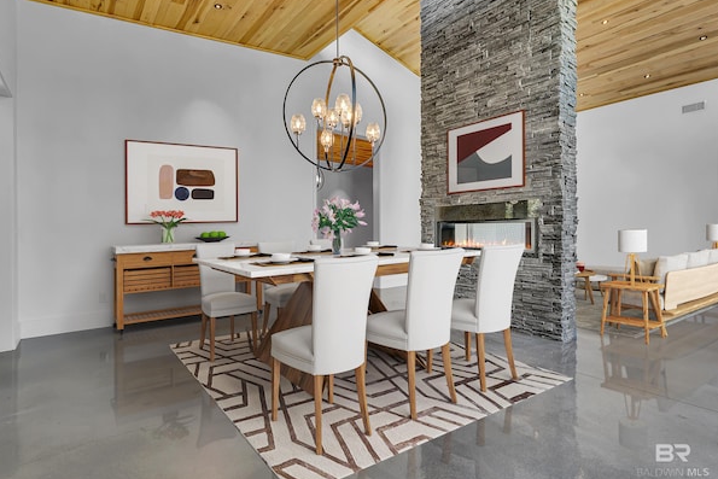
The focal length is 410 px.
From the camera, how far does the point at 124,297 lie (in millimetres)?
4409

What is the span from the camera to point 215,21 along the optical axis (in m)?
4.56

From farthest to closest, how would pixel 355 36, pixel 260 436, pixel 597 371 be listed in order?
pixel 355 36 → pixel 597 371 → pixel 260 436

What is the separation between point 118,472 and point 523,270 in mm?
3587

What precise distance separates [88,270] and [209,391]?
2.54 m

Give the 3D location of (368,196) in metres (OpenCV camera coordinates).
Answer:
(0.22, -1.02, 9.66)

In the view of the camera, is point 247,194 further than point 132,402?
Yes

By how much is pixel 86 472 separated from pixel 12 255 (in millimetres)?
2631

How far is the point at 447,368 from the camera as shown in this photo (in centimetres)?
238

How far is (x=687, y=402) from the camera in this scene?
241 cm

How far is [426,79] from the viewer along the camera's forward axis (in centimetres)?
509

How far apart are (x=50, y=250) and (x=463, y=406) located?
13.4ft

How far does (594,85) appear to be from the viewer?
22.7 feet

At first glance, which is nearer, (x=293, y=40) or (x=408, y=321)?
(x=408, y=321)

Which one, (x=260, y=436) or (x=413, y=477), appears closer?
(x=413, y=477)

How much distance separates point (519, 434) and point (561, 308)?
200cm

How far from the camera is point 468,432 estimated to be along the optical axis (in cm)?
207

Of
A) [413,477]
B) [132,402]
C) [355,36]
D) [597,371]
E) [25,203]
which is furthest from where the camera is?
[355,36]

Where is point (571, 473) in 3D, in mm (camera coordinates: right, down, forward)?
(876, 967, 1726)

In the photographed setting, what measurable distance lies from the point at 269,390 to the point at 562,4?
402cm

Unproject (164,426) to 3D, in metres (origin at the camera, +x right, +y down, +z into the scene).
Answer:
(-1.01, 0.97, 2.12)

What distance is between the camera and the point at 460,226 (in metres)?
4.81

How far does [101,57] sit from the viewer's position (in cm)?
423
